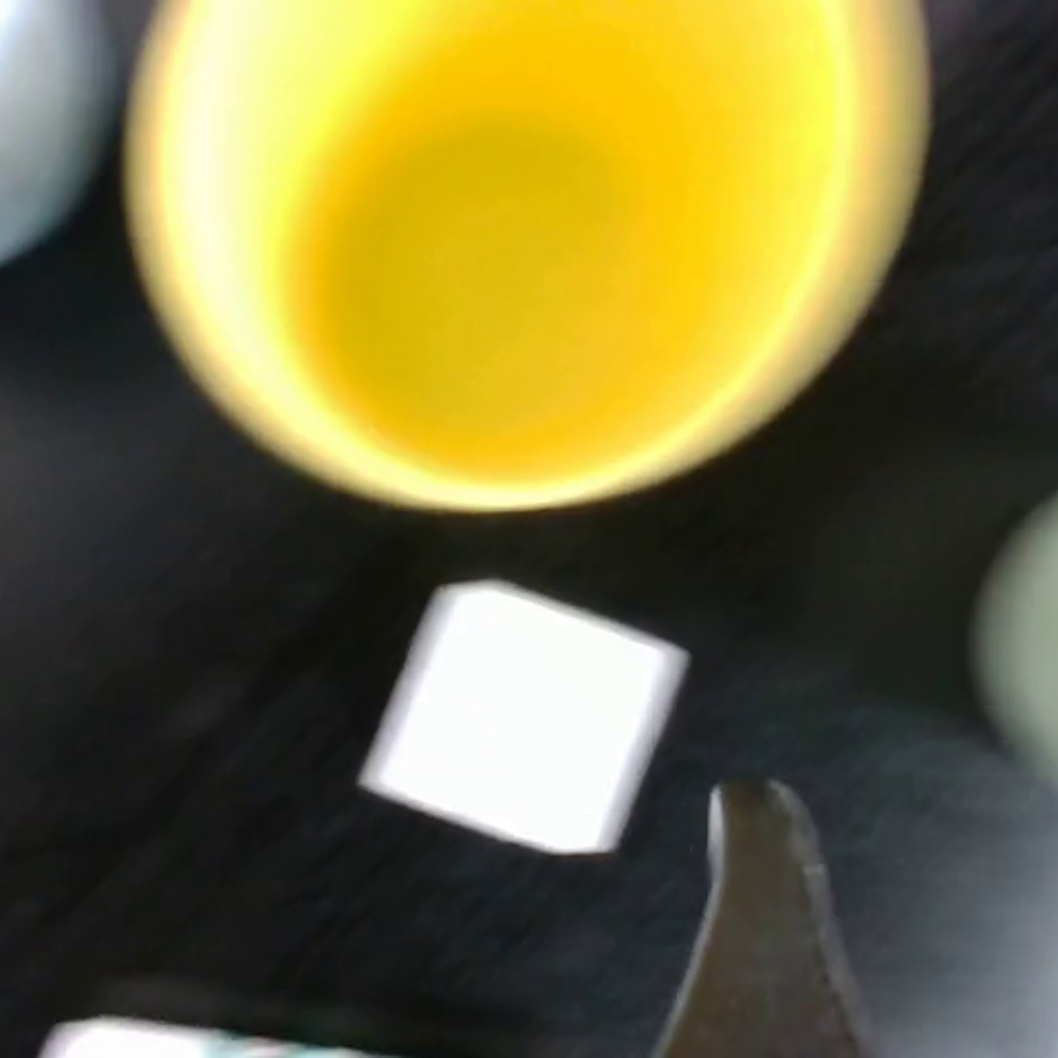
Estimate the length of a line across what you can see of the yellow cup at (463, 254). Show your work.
True size ≈ 13.1 cm
Opposite edges: (139, 254), (889, 254)
Size in the image = 889 − 139 = 750 px
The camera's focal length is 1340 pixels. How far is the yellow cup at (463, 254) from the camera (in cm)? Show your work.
Depth = focal length × true size ÷ size in the image = 1340 × 13.1 ÷ 750 = 23.4 cm
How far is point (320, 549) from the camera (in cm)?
23.6
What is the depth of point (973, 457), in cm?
23.8
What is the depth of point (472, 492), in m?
0.153
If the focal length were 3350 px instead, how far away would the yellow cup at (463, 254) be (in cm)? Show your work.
Depth = focal length × true size ÷ size in the image = 3350 × 13.1 ÷ 750 = 58.5 cm
